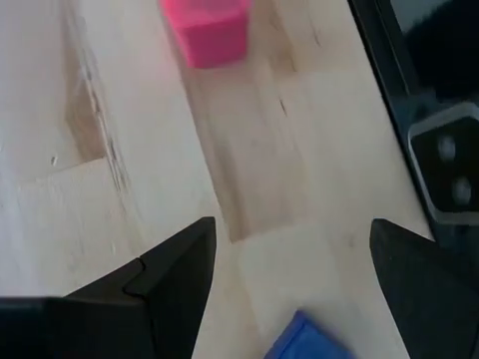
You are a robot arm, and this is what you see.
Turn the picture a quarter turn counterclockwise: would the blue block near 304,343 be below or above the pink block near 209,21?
Above

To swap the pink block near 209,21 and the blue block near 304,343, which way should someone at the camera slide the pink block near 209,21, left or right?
Right

